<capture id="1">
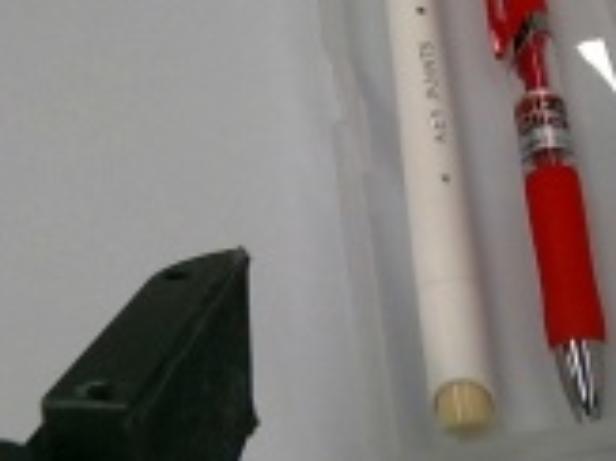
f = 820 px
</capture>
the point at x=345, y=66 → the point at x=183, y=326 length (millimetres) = 136
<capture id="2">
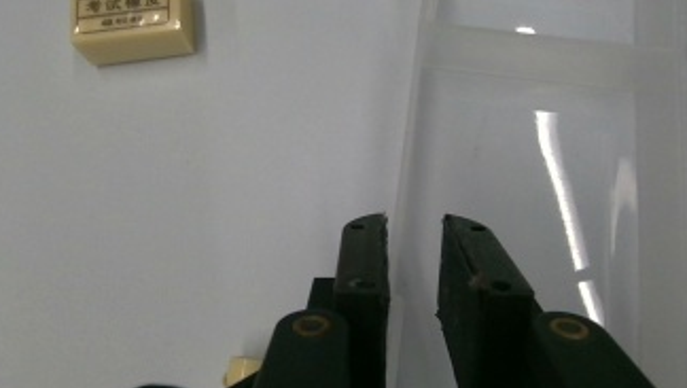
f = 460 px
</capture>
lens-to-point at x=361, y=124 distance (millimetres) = 140
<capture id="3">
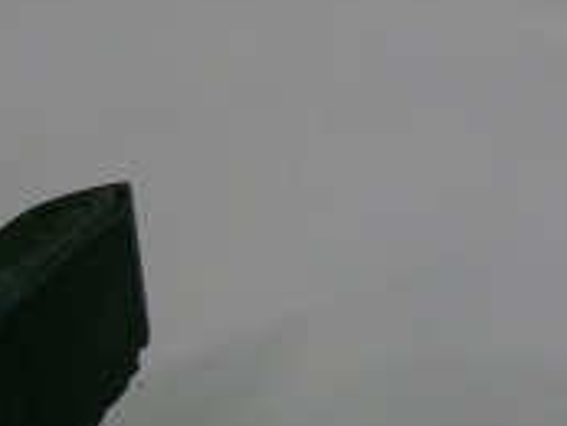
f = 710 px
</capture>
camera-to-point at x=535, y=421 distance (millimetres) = 151
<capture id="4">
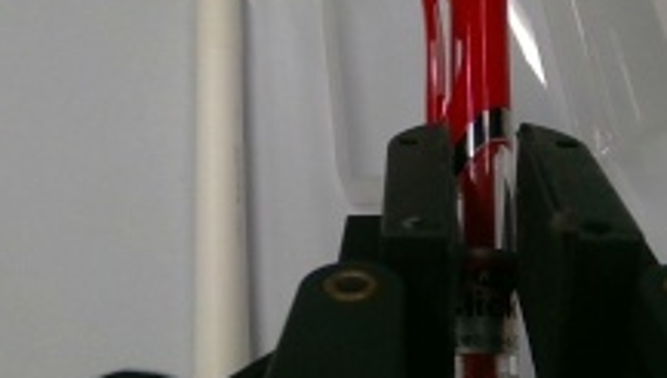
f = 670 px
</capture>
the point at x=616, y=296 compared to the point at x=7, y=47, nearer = point at x=616, y=296
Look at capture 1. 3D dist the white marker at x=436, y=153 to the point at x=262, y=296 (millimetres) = 50
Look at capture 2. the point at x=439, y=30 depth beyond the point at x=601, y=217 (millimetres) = 22
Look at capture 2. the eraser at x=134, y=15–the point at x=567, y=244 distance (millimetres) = 141
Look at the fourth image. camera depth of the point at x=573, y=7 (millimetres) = 200
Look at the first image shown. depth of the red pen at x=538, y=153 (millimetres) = 169
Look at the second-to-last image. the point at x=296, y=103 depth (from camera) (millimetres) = 237
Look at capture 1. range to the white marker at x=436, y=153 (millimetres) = 180
